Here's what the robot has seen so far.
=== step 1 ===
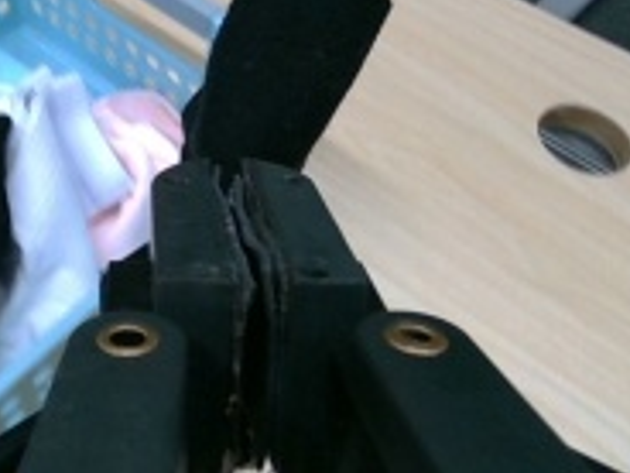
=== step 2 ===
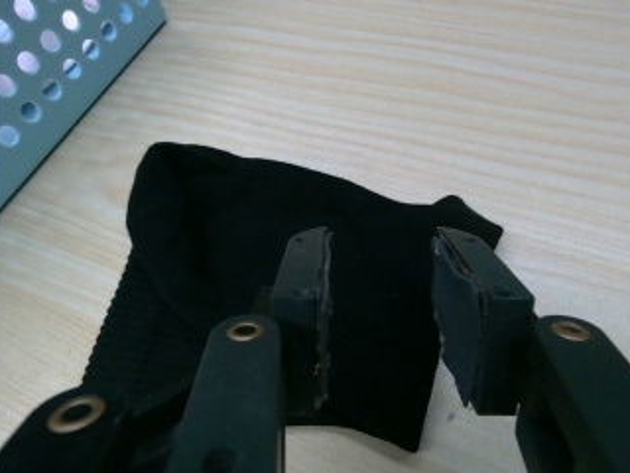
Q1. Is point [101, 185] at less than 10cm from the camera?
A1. no

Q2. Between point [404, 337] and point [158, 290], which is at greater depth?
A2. point [158, 290]

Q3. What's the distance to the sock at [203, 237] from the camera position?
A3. approx. 18.0cm

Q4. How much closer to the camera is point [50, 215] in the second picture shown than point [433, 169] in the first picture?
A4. 20.3cm

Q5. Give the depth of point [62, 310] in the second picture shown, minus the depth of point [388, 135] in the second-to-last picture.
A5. -23.5cm

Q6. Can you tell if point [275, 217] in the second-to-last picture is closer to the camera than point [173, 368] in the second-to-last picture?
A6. no

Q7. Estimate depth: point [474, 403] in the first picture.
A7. approx. 6.7cm

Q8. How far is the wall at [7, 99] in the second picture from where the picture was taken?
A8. approx. 19.3cm

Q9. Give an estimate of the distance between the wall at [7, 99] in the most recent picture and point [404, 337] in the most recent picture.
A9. approx. 19.4cm

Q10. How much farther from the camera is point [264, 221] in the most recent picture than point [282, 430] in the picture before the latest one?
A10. 9.3cm

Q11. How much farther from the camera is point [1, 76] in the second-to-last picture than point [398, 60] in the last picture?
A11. 17.1cm

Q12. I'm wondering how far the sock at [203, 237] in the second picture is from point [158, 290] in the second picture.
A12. approx. 2.8cm

